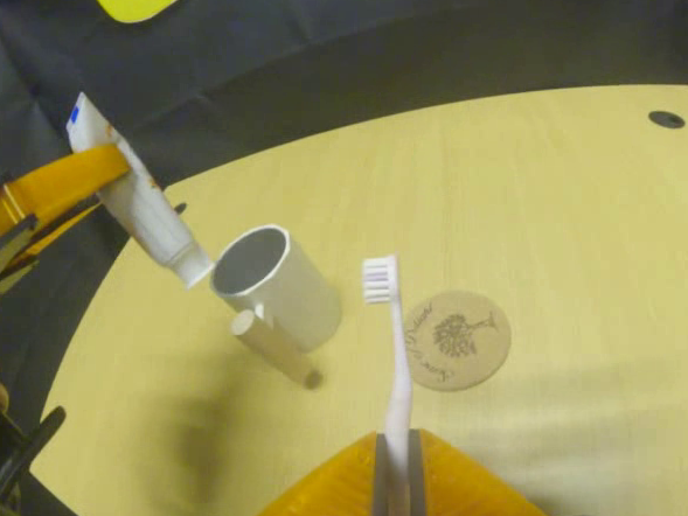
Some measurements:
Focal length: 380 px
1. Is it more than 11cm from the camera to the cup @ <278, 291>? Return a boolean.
true
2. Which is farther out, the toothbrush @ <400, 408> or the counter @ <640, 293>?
I think the counter.
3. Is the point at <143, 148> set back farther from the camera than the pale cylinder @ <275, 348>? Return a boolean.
true
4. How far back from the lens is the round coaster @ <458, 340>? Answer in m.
Roughly 0.259m.
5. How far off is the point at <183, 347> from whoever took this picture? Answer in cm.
Roughly 37.7cm from the viewpoint.
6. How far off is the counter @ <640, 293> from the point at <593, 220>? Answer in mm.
Somewhere around 101mm.
